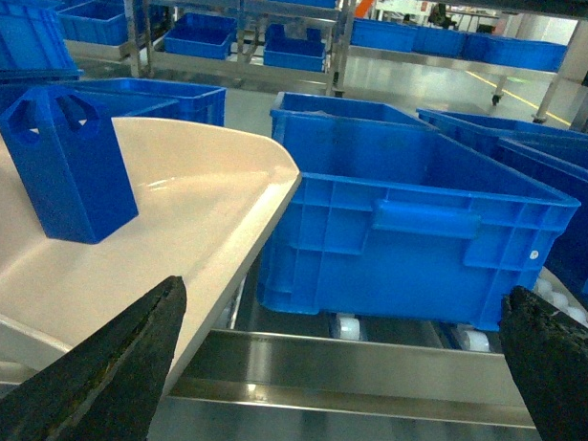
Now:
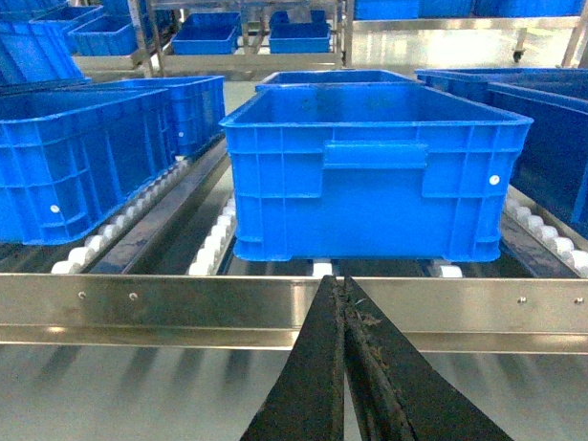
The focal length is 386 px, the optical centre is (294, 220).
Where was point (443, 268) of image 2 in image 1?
[468, 333]
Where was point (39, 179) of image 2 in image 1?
hidden
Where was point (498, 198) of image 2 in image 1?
[534, 272]
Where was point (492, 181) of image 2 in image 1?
[532, 256]
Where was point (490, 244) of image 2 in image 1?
hidden
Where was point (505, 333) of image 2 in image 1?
hidden
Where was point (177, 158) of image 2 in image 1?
hidden
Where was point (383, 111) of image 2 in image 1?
[396, 152]
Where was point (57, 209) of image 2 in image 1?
hidden
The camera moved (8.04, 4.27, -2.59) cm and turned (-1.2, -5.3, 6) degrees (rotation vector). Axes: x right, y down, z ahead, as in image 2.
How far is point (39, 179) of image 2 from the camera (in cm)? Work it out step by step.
In image 1: hidden, so can't triangulate
Depth ≈ 46.7 cm
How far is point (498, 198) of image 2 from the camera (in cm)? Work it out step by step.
In image 1: (534, 272)
Lens distortion: small
With the camera's turn undone = (534, 272) rotated by (1.2, 5.3, -6) degrees = (590, 238)
Disparity in x = 590 − 498 = 92 px
Pixels from centre = 590 − 294 = 296 px
Depth = (focal length × move right − pixels from centre × move ahead) / disparity = (386 × 8.04 − 296 × (-2.59)) / 92 = (3103.44 − (-766.64)) / 92 = 3870.08 / 92 = 42.1 cm
